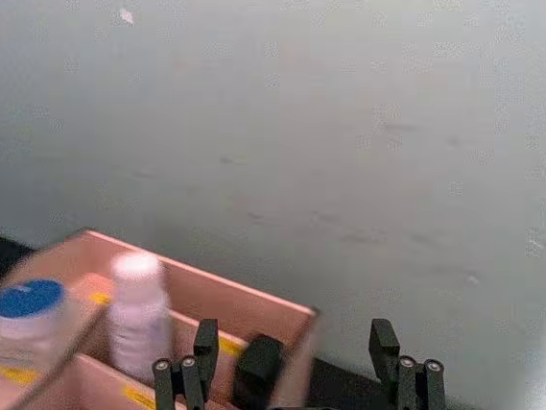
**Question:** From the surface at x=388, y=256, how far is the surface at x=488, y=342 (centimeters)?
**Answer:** 13.5 centimeters

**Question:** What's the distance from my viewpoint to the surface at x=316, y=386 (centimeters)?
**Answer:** 41.9 centimeters

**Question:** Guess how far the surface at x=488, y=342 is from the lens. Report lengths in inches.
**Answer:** 15.1 inches

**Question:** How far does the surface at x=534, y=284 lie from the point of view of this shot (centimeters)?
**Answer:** 34.7 centimeters

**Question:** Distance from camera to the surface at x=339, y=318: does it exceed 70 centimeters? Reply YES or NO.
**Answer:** NO

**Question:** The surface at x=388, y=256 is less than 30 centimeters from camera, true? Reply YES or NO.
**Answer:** NO

